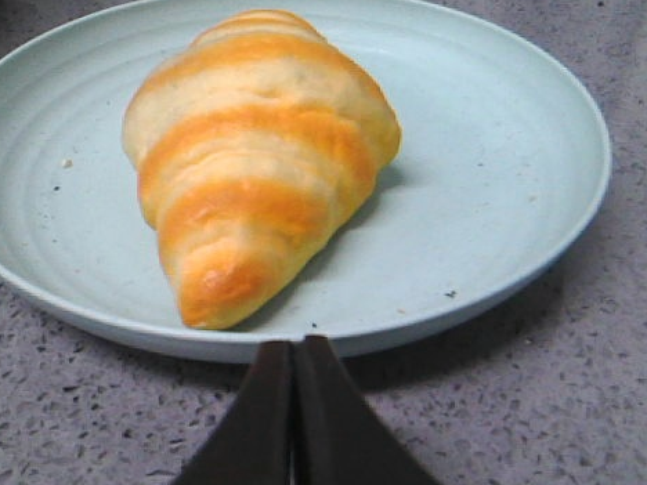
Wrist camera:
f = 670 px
<question>Can you estimate how wide the bread actually is?</question>
<answer>7.7cm</answer>
<question>For this image, determine the depth of the bread.</question>
<answer>18.2cm</answer>
<question>how far the bread @ column 259, row 136 from the plate @ column 495, row 181</question>
<answer>8.9cm</answer>
<question>What distance is the plate from the camera at?</question>
<answer>22.6cm</answer>
